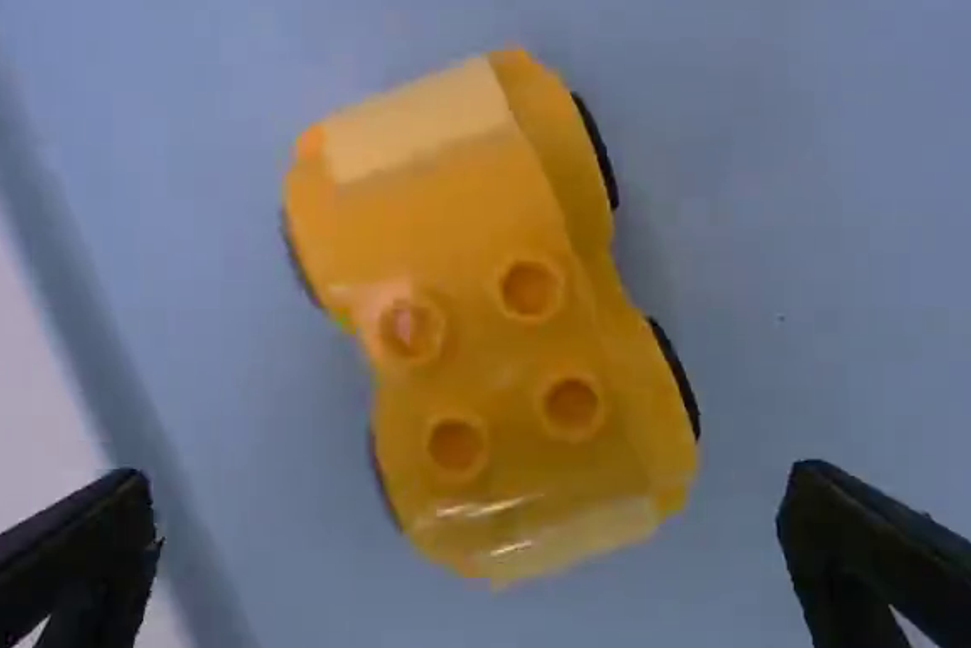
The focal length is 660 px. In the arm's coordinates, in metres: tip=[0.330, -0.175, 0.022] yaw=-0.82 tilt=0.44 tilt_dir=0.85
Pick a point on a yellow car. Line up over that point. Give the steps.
Yellow car: pixel (481, 323)
Where the gripper would land: (472, 486)
Gap right in the picture: about 0.001 m
Gap up in the picture: about 0.025 m
Picture right, in the arm's axes = (cos(yaw), sin(yaw)) = (cos(-0.82), sin(-0.82)) = (0.682, -0.731)
Picture up, in the arm's axes = (-sin(yaw), cos(yaw)) = (0.731, 0.682)
Move = gap right * picture right + gap up * picture up = 0.001 * (0.682, -0.731) + 0.025 * (0.731, 0.682) = (0.019, 0.016) m
Goal = tip + move = (0.330, -0.175) + (0.019, 0.016) = (0.349, -0.159) m
Length of the move = sqrt(0.019^2 + 0.016^2) = 0.025 m
Already lined up (within 0.02 m)? 0.025 >= 0.02, so no
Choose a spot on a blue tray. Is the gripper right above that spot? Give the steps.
Blue tray: pixel (835, 186)
Where the gripper would land: (472, 486)
Gap right in the picture: about 0.078 m
Gap up in the picture: about 0.049 m
Picture right, in the arm's axes = (cos(yaw), sin(yaw)) = (cos(-0.82), sin(-0.82)) = (0.682, -0.731)
Picture up, in the arm's axes = (-sin(yaw), cos(yaw)) = (0.731, 0.682)
Move = gap right * picture right + gap up * picture up = 0.078 * (0.682, -0.731) + 0.049 * (0.731, 0.682) = (0.089, -0.024) m
Goal = tip + move = (0.330, -0.175) + (0.089, -0.024) = (0.419, -0.199) m
Length of the move = sqrt(0.089^2 + (-0.024)^2) = 0.092 m
Lined up (within 0.02 m)? 0.092 >= 0.02, so no
